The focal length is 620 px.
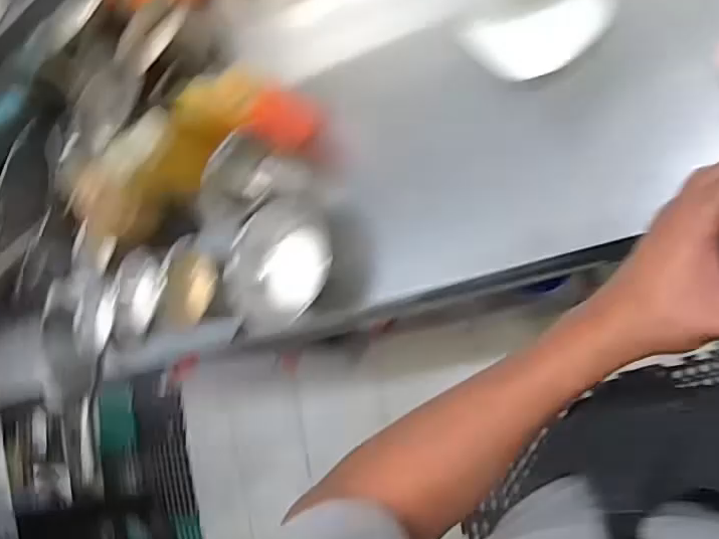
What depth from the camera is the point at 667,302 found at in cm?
32.2

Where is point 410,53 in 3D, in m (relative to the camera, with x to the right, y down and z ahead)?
(0.063, -0.296, 0.813)

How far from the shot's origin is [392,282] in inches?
32.63

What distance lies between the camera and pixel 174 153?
816 millimetres

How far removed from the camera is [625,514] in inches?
8.87

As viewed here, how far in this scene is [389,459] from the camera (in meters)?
0.40

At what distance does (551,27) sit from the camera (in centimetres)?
65.0

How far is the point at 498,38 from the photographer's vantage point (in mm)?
667

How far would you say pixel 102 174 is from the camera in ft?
2.77

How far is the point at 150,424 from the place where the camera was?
7.032ft

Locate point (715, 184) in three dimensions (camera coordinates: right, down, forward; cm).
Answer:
(21.4, -5.3, 32.9)

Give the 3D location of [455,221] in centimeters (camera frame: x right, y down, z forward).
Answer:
(12.3, -6.3, 79.4)
